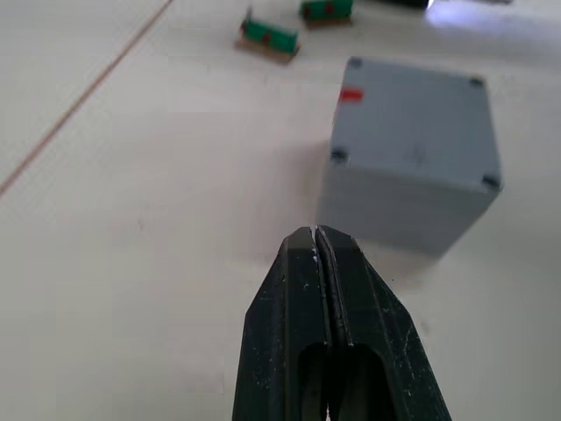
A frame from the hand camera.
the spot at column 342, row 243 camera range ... 7.8 centimeters
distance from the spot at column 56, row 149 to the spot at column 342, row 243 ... 20.6 centimeters
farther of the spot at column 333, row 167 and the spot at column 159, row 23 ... The spot at column 159, row 23
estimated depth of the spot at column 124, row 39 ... 27.9 centimeters
